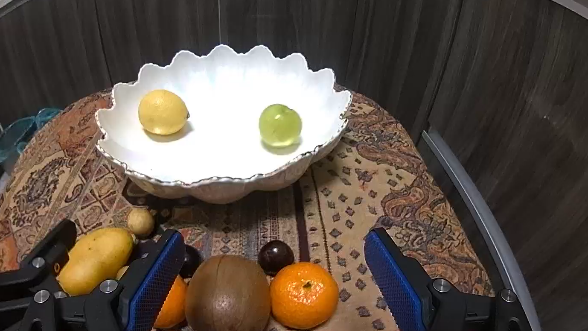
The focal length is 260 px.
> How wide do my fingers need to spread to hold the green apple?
I'd say 4.7 cm.
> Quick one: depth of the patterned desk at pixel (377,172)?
About 28.1 cm from the camera.
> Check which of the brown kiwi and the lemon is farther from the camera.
The lemon is the farther one.
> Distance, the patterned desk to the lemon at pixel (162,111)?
Estimated: 25.3 cm.
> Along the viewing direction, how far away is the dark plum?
Roughly 18.7 cm.
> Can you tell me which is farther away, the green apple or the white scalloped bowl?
The green apple sits farther back.
